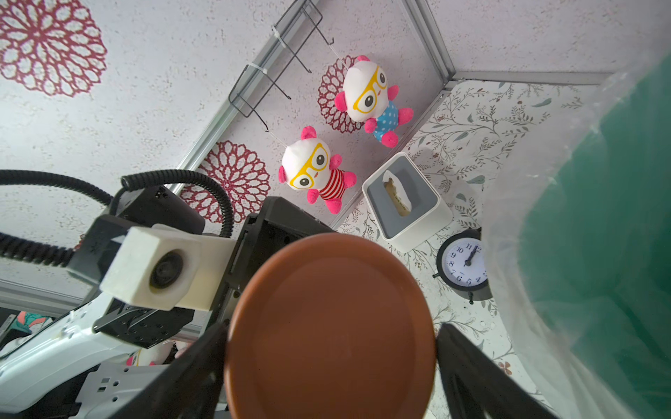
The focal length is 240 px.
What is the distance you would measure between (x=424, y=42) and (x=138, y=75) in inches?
25.38

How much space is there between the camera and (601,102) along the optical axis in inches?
4.85

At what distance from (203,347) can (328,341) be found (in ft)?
0.139

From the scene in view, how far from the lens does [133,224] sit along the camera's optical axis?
12.0cm

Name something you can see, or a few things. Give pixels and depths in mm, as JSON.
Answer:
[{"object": "tissue box", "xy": [406, 203], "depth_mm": 454}, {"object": "clock", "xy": [467, 263], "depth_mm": 351}, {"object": "brown-orange lid", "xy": [330, 326], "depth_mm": 83}]

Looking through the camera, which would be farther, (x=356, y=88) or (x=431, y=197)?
(x=356, y=88)

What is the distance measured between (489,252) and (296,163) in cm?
43.1

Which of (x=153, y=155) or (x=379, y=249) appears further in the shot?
(x=153, y=155)

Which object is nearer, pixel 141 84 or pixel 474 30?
pixel 141 84

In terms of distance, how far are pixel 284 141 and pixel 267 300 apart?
0.548 m

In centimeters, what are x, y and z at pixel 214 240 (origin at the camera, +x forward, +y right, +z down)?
(16.9, -8.6, 2.4)

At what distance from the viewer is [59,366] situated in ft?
0.785

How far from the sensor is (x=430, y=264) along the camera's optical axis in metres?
0.422

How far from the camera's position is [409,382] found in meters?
0.086

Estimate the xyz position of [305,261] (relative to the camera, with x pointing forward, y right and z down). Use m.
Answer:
(0.085, -0.010, 0.019)

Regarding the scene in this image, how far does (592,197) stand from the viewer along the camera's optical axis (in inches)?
5.57

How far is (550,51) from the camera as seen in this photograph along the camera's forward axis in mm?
430

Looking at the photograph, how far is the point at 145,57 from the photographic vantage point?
433 mm
